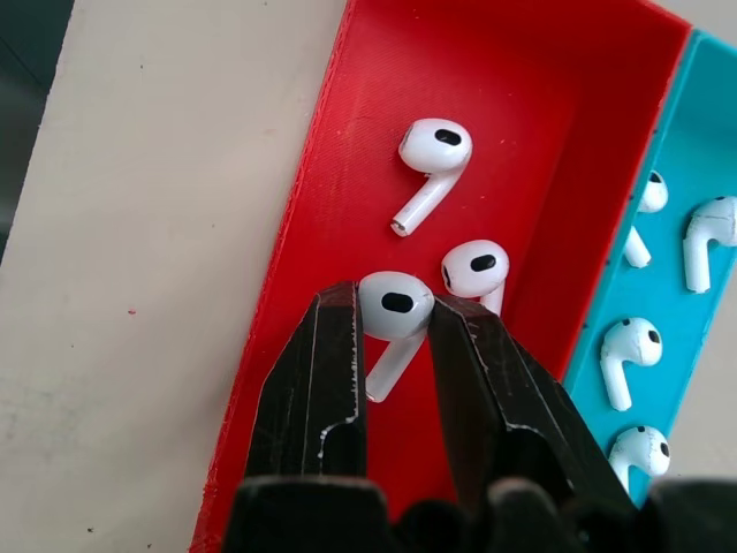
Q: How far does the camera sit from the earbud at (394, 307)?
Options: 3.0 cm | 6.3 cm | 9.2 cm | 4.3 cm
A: 9.2 cm
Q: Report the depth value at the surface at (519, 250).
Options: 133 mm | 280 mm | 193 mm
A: 133 mm
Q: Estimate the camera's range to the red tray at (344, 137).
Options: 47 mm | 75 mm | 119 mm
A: 119 mm
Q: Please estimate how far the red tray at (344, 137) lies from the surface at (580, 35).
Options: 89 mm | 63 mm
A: 63 mm
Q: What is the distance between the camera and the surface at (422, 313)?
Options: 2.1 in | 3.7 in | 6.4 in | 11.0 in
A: 3.7 in
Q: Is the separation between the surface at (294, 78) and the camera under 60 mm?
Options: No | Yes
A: No
